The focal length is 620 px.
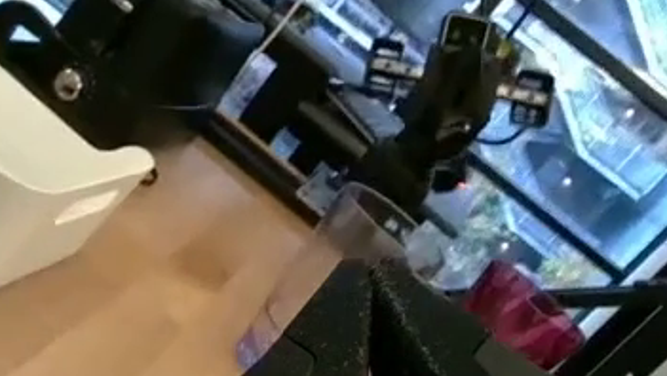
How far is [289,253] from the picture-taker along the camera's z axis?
0.67m

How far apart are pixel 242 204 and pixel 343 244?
309mm

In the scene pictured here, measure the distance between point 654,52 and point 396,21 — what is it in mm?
2493

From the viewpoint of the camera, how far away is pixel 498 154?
137.24 inches

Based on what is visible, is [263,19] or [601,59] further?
[601,59]

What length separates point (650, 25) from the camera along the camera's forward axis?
10.428 ft

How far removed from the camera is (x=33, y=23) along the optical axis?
61.8 centimetres

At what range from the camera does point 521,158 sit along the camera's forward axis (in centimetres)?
347.2

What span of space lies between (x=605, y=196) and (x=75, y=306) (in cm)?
348.6

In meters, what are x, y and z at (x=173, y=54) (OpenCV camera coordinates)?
(-0.144, -0.121, 0.544)

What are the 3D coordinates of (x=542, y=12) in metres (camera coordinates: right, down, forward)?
(1.098, -0.929, 3.272)

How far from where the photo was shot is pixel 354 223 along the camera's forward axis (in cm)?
40.4

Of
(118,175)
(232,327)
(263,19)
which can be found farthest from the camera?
(263,19)

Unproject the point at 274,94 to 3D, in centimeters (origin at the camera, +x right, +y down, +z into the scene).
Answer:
(-10.8, -17.0, 110.2)

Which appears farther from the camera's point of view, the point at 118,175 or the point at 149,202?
the point at 149,202

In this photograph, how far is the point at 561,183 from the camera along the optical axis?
346.7 centimetres

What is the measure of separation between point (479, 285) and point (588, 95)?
314.9 cm

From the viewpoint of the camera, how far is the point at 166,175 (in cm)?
61.4

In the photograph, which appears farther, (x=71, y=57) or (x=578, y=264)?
(x=578, y=264)

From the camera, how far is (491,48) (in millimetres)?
641

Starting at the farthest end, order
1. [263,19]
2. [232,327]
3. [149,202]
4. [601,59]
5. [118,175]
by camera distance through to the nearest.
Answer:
[601,59]
[263,19]
[149,202]
[232,327]
[118,175]

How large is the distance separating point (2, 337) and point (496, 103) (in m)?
0.49

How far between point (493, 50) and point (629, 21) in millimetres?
2969
